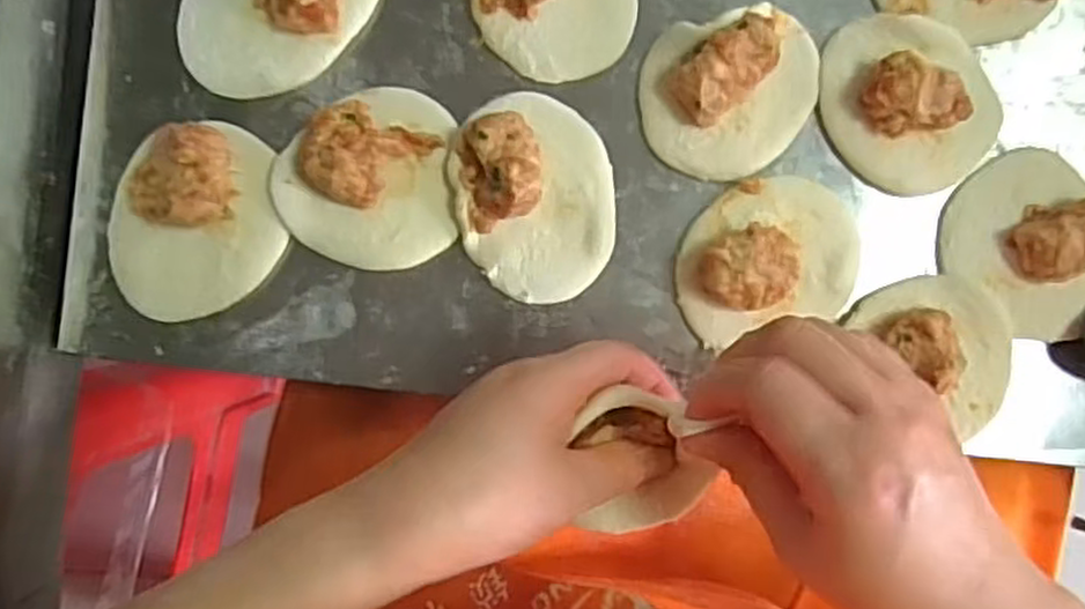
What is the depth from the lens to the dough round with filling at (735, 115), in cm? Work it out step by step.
Edge pixels: (636, 94), (817, 94)
Real size across the line of sight ≈ 8.8 cm
Size in the image = 817 - 636 = 181 px
Focal length ≈ 830 px
Depth = focal length · real size / size in the image = 830 · 8.8 / 181 = 40.4 cm
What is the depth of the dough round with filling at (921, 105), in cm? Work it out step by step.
Edge pixels: (816, 106), (1001, 106)
Real size across the line of sight ≈ 9.1 cm
Size in the image = 1001 - 816 = 185 px
Depth = focal length · real size / size in the image = 830 · 9.1 / 185 = 40.8 cm
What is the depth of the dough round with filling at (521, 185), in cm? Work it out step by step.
Edge pixels: (528, 90), (528, 306)
Real size across the line of sight ≈ 10.4 cm
Size in the image = 306 - 90 = 216 px
Depth = focal length · real size / size in the image = 830 · 10.4 / 216 = 40.0 cm
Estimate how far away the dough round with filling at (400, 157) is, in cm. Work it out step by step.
Edge pixels: (270, 189), (450, 189)
Real size across the line of sight ≈ 8.6 cm
Size in the image = 450 - 270 = 180 px
Depth = focal length · real size / size in the image = 830 · 8.6 / 180 = 39.7 cm
